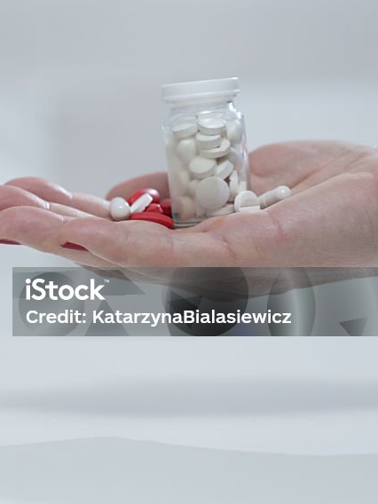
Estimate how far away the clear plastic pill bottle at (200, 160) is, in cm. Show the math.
Endpoints: (198, 80), (211, 217)
Physical size ~ 5.3 cm
Size in the image = sqrt((211 - 198)**2 + (217 - 80)**2) = 138 px
Focal length ~ 2480 px
Distance = focal length * physical size / size in the image = 2480 * 5.3 / 138 = 95.2 cm
